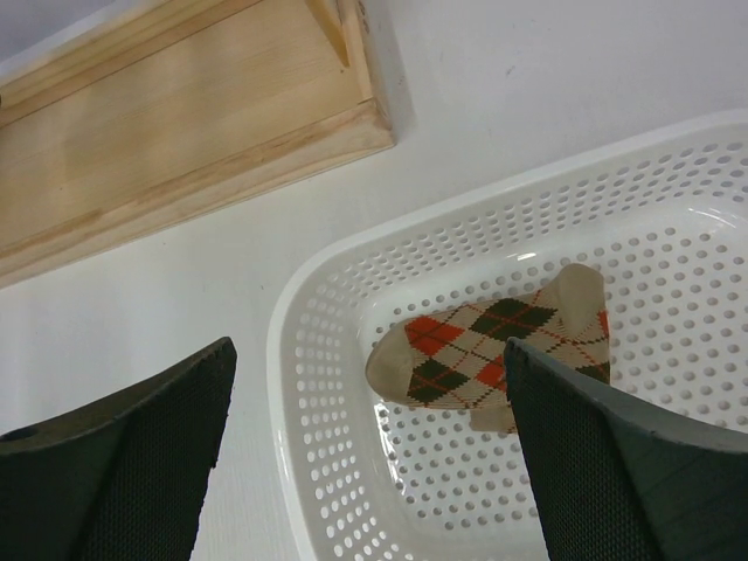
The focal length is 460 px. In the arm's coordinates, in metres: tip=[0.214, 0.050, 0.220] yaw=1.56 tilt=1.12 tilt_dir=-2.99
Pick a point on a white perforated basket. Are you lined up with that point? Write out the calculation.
White perforated basket: pixel (388, 482)
Where the gripper would land, going straight down: (457, 368)
Offset right in the picture ≈ -0.057 m
Offset up in the picture ≈ -0.083 m
Picture right, in the arm's axes = (cos(yaw), sin(yaw)) = (cos(1.56), sin(1.56)) = (0.011, 1.000)
Picture up, in the arm's axes = (-sin(yaw), cos(yaw)) = (-1.000, 0.011)
Move = offset right · picture right + offset up · picture up = -0.057 · (0.011, 1.000) + (-0.083) · (-1.000, 0.011) = (0.082, -0.058) m
New position = tip + move = (0.214, 0.050) + (0.082, -0.058) = (0.296, -0.008) m
Distance to move = √(0.082² + (-0.058)²) = 0.100 m
Lined up (within 0.02 m)? 0.100 ≥ 0.02, so no
